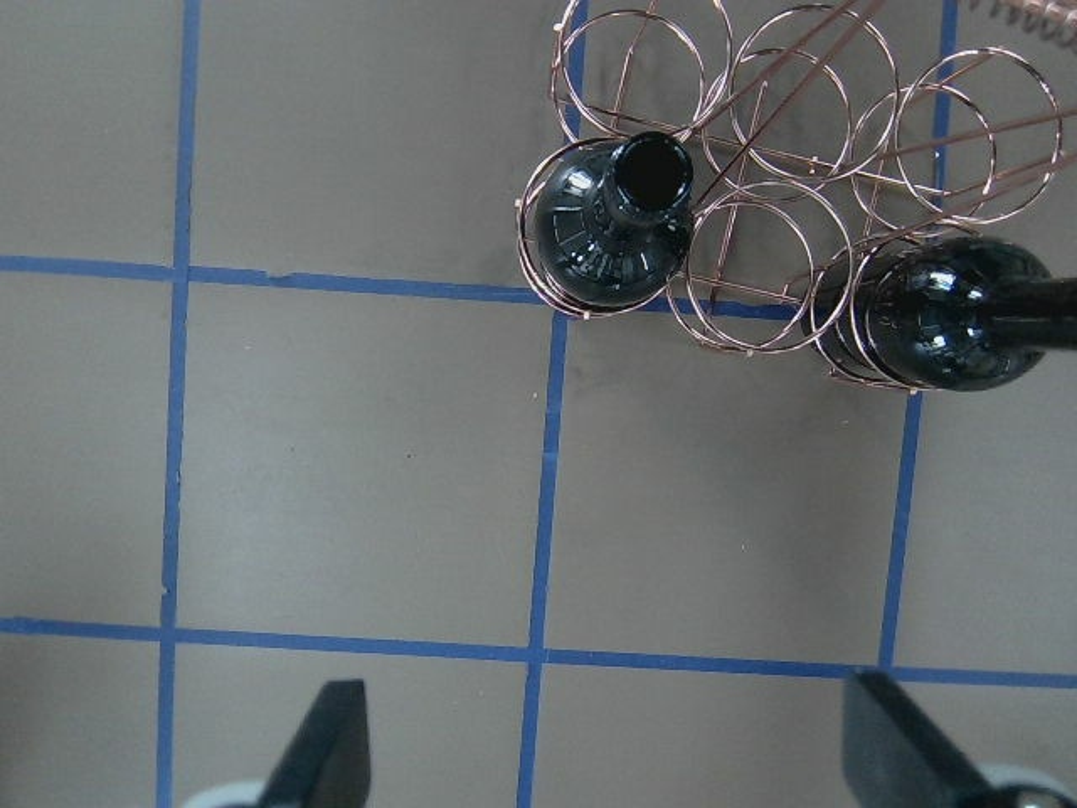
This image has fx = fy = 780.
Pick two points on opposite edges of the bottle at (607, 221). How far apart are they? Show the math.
Real span ≈ 6.8 cm
Endpoints: (535, 221), (690, 221)
Apparent span = 690 - 535 = 155 px
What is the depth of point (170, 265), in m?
0.497
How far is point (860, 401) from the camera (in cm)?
51.5
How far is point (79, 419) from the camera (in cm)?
50.4
